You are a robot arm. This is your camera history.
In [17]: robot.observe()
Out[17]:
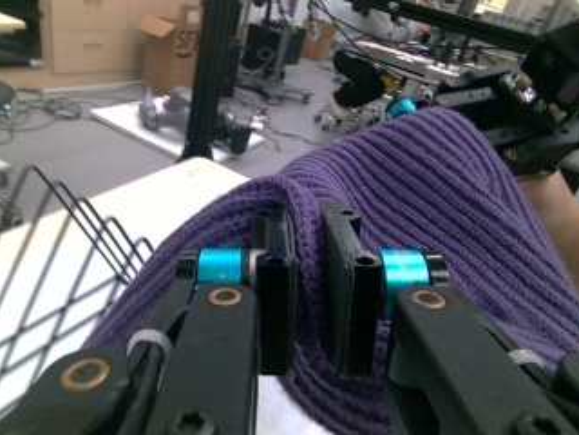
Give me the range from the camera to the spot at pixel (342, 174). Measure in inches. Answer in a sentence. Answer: The range from the camera to the spot at pixel (342, 174) is 6.9 inches.
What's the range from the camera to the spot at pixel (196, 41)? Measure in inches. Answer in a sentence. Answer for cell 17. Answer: The z-distance from the camera to the spot at pixel (196, 41) is 108.8 inches.
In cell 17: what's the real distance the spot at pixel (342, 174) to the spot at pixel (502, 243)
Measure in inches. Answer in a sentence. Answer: In the real scene, the spot at pixel (342, 174) and the spot at pixel (502, 243) are separated by 2.6 inches, point to point.
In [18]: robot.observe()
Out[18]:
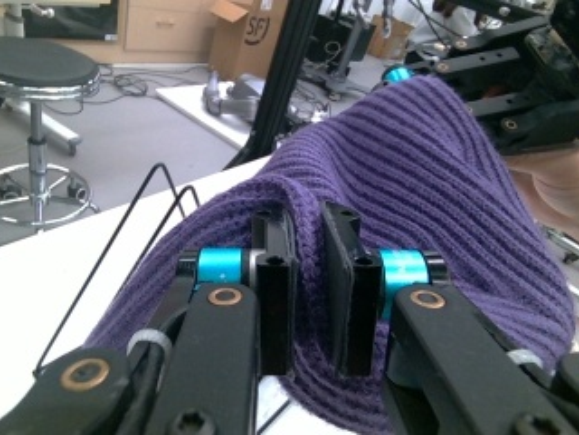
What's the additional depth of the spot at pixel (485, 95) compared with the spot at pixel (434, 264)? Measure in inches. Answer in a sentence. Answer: The spot at pixel (485, 95) is more remote from the camera than the spot at pixel (434, 264) by 5.7 inches.
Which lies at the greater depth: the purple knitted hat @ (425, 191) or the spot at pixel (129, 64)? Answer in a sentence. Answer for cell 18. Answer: In terms of distance to the camera, between the purple knitted hat @ (425, 191) and the spot at pixel (129, 64) the larger belongs to the spot at pixel (129, 64).
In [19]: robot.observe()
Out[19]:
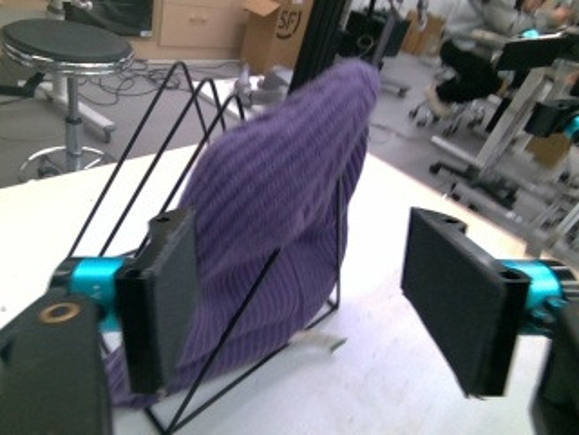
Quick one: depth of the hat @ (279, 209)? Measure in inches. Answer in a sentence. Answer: The z-distance from the camera to the hat @ (279, 209) is 6.4 inches.
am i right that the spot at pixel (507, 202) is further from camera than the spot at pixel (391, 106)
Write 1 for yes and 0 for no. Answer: 0
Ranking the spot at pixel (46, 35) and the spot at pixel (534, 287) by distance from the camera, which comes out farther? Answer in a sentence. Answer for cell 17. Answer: Comparing the spot at pixel (46, 35) with the spot at pixel (534, 287), the object at greater depth is the spot at pixel (46, 35).
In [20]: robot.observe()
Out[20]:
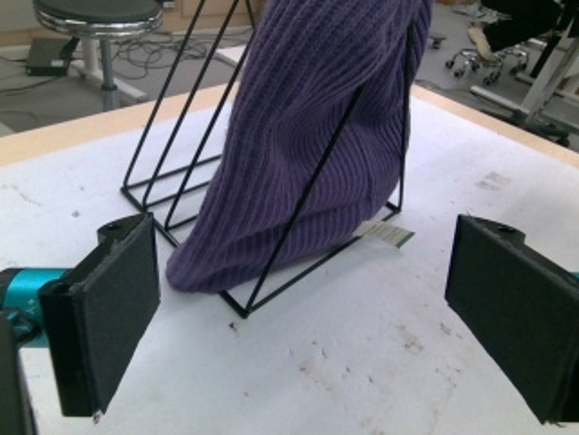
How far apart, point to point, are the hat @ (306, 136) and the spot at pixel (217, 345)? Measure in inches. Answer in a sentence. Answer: The hat @ (306, 136) and the spot at pixel (217, 345) sit about 5.2 inches from each other.
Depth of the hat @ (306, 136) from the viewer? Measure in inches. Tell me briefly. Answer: The camera is separated from the hat @ (306, 136) by 8.4 inches.
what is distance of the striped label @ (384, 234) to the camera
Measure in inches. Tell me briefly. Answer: The camera depth at the striped label @ (384, 234) is 13.4 inches.
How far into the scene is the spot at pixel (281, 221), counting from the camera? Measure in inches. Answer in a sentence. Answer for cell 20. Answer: By my estimate, the spot at pixel (281, 221) is 9.2 inches from the camera.
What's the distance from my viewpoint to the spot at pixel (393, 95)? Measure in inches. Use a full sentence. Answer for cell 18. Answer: The distance from the camera to the spot at pixel (393, 95) comes out to 7.1 inches.
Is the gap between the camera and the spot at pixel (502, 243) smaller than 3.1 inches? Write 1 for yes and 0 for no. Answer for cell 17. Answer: 0
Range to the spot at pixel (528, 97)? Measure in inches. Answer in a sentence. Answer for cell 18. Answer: The camera is separated from the spot at pixel (528, 97) by 8.2 inches.
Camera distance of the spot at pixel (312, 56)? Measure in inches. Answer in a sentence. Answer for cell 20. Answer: The spot at pixel (312, 56) is at a depth of 6.3 inches.
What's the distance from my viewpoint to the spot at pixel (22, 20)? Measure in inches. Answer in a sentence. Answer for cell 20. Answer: Measured from the camera, the spot at pixel (22, 20) is 60.0 inches away.
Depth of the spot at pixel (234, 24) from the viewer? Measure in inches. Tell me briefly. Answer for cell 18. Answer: The spot at pixel (234, 24) sits 105.6 inches from the camera.
